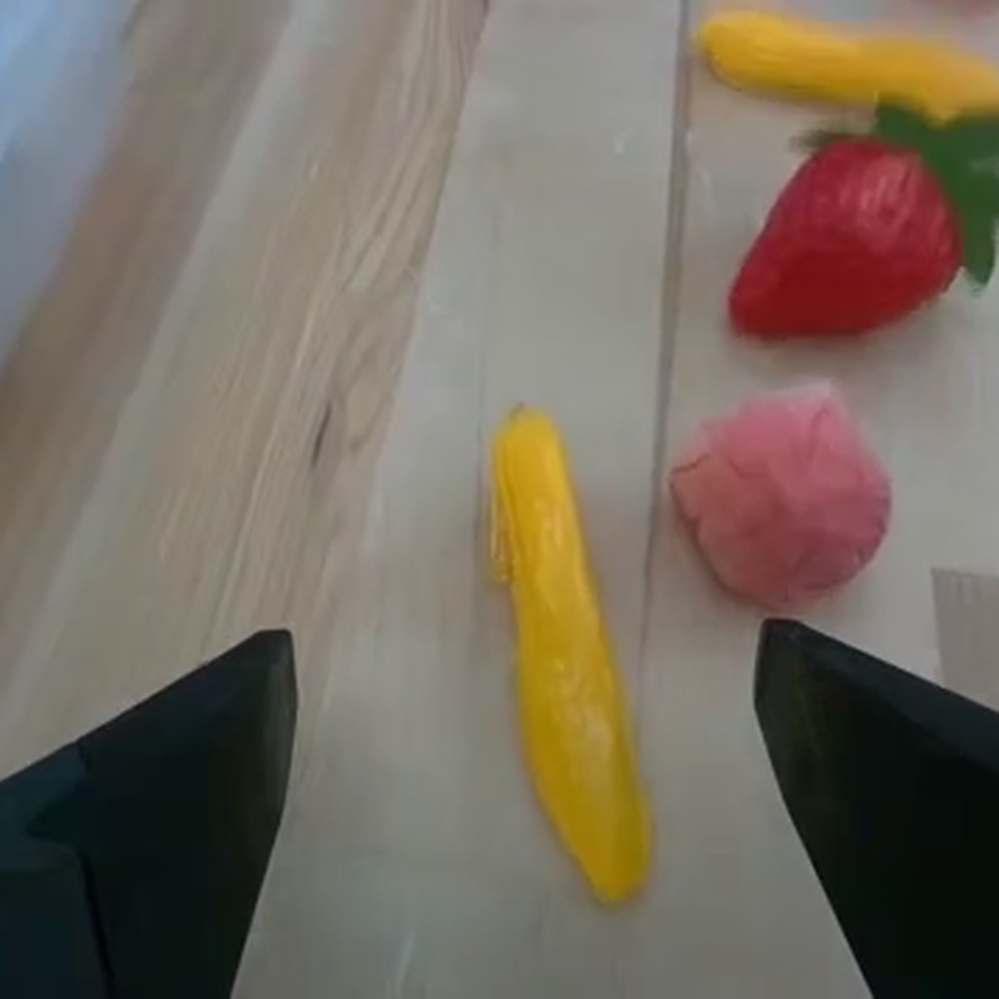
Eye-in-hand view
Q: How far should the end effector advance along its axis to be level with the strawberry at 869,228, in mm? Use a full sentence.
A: The approach-axis offset between the TCP and the strawberry at 869,228 is 49mm.
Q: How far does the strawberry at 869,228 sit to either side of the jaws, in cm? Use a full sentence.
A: The left-right offset of the strawberry at 869,228 with respect to the end effector is 5.7cm right.
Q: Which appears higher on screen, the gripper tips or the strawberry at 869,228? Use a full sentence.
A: In the image, the strawberry at 869,228 appears higher than the gripper tips.
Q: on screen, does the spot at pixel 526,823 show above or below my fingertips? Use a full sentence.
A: In the image, the spot at pixel 526,823 is below the fingertips.
